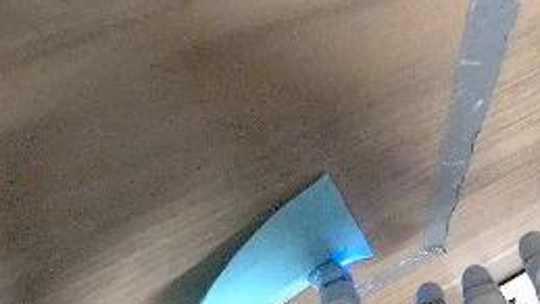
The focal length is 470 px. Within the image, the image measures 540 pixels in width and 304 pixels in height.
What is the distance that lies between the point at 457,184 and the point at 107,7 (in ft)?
0.44

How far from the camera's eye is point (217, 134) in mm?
104

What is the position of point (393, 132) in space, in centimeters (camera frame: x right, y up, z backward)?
(3.5, 0.5, -12.9)

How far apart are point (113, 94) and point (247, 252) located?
64 millimetres

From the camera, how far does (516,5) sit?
0.369ft

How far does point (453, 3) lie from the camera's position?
0.10m

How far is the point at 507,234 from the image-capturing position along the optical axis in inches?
9.65

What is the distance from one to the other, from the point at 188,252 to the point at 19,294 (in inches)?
1.45

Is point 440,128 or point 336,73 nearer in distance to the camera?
point 336,73

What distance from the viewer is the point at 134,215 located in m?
0.11

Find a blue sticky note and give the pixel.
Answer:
(263, 269)

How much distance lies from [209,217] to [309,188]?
1.08 inches

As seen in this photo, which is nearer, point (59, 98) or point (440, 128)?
point (59, 98)

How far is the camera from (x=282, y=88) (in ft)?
0.34

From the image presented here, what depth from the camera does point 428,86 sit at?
4.76 inches

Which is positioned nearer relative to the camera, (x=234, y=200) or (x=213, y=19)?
(x=213, y=19)

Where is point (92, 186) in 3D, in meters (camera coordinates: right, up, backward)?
(-0.033, -0.007, -0.101)

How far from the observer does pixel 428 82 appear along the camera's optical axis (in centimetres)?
12.0
